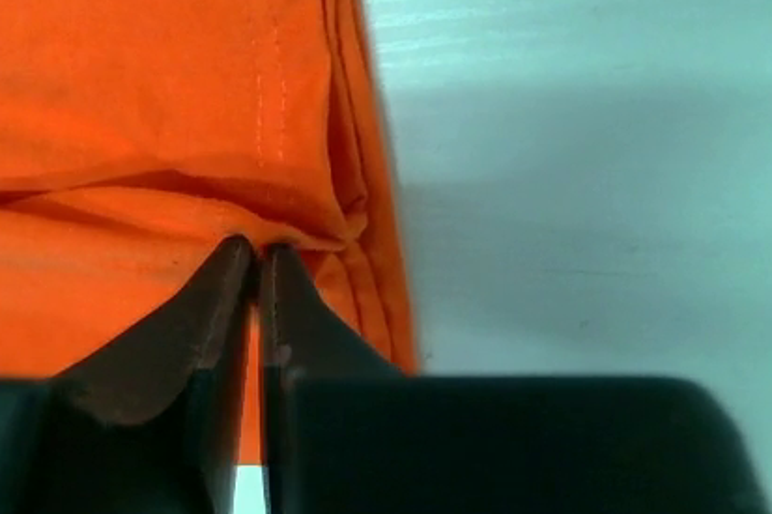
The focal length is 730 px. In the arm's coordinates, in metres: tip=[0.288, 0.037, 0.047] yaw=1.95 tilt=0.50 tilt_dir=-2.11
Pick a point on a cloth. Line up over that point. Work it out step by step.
Cloth: pixel (27, 32)
Spot straight below the gripper: (288, 210)
Gap right in the picture ~ -0.070 m
Gap up in the picture ~ 0.032 m
Picture right, in the arm's axes = (cos(yaw), sin(yaw)) = (cos(1.95), sin(1.95)) = (-0.370, 0.929)
Picture up, in the arm's axes = (-sin(yaw), cos(yaw)) = (-0.929, -0.370)
Move = gap right * picture right + gap up * picture up = -0.070 * (-0.370, 0.929) + 0.032 * (-0.929, -0.370) = (-0.004, -0.077) m
New position = tip + move = (0.288, 0.037) + (-0.004, -0.077) = (0.284, -0.040) m
Distance to move = sqrt((-0.004)**2 + (-0.077)**2) = 0.077 m
Lined up already (within 0.02 m)? 0.077 >= 0.02, so no
